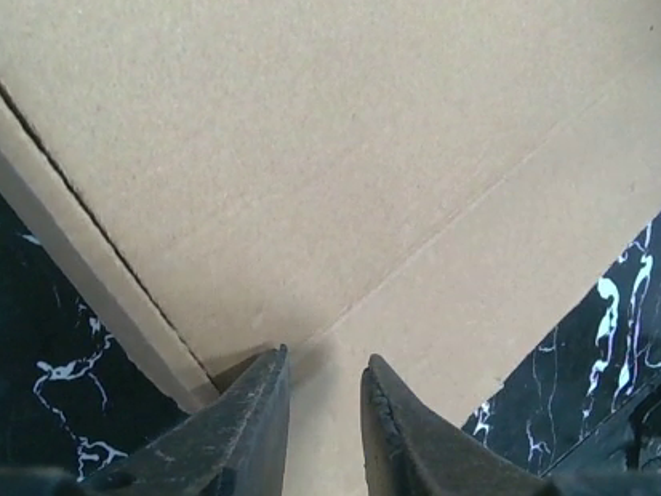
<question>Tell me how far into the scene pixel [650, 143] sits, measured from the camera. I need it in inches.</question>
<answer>8.6 inches.</answer>
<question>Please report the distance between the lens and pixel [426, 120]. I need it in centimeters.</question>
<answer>15.8 centimeters.</answer>
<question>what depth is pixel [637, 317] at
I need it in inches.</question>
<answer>16.1 inches.</answer>
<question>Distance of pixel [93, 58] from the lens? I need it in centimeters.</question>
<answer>10.7 centimeters.</answer>
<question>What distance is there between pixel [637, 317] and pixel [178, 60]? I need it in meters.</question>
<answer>0.381 meters.</answer>
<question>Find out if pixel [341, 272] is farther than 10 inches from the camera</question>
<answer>No.</answer>
